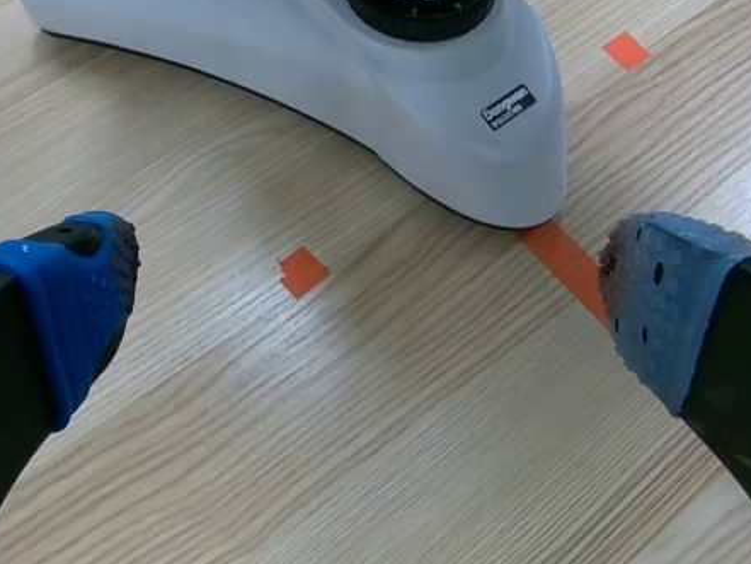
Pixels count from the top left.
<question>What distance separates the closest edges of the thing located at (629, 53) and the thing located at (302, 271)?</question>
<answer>About 19.5 cm.</answer>
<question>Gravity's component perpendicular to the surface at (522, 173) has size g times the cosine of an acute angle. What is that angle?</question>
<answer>About 61°.</answer>
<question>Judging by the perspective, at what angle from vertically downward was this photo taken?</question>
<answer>About 23°.</answer>
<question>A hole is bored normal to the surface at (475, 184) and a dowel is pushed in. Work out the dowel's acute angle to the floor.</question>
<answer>About 17°.</answer>
